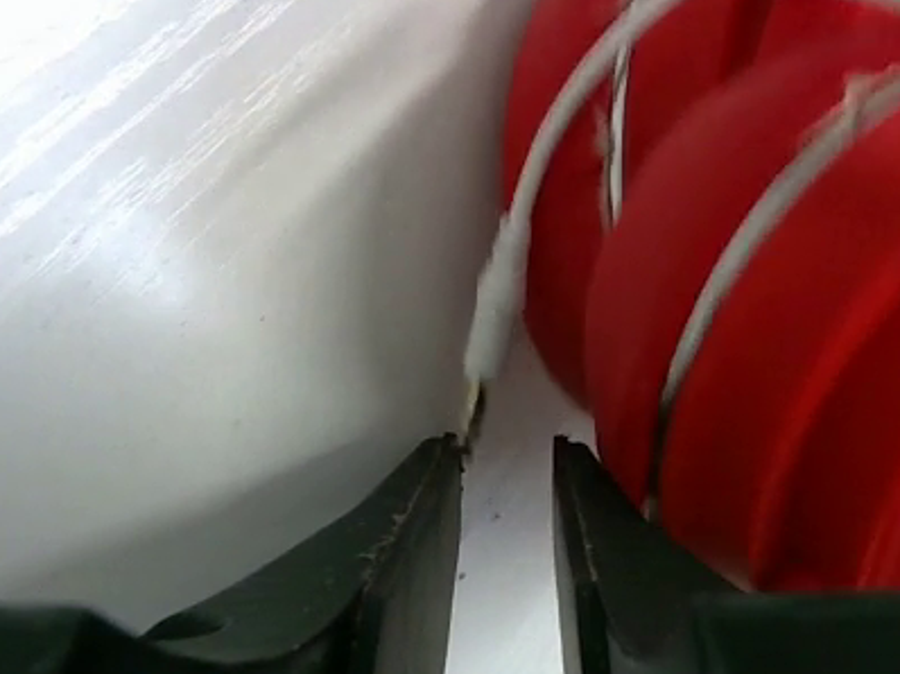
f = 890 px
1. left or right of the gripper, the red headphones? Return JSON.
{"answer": "right"}
